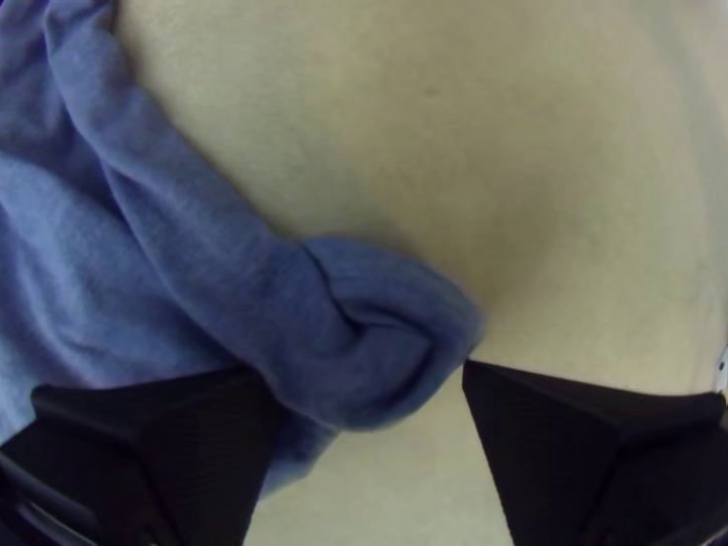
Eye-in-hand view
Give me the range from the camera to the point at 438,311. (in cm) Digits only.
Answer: 10.5
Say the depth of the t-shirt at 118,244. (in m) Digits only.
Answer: 0.092
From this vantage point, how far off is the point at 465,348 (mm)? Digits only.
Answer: 110
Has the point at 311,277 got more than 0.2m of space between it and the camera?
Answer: No
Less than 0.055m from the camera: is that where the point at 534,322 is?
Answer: No
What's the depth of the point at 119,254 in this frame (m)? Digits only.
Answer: 0.092
